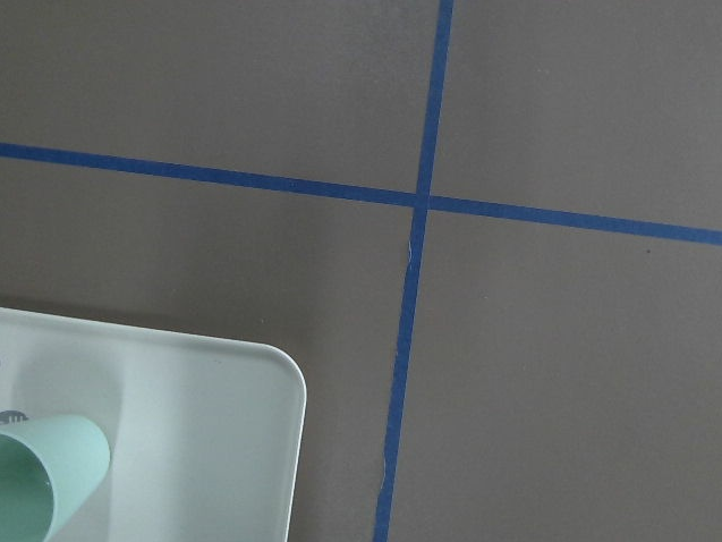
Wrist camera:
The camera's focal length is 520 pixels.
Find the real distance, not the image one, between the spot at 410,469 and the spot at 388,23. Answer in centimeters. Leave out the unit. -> 32.1
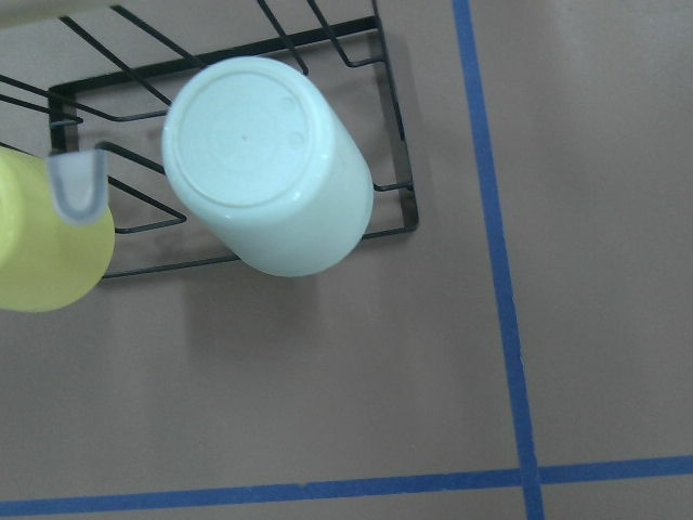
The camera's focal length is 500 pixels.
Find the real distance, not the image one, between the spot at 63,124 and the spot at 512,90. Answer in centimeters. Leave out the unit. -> 29.3
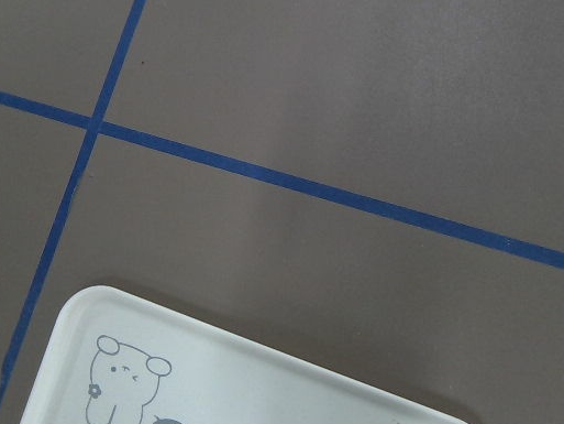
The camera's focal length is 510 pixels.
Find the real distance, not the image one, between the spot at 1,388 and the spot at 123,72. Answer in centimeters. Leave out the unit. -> 25.9
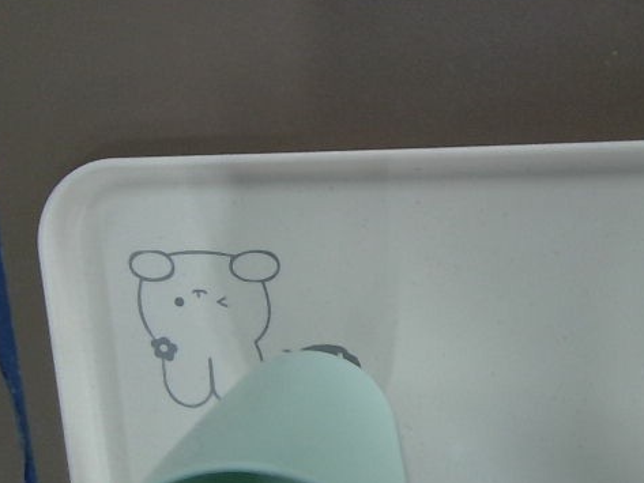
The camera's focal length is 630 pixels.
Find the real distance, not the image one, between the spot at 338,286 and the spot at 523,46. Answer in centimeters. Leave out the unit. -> 10.3
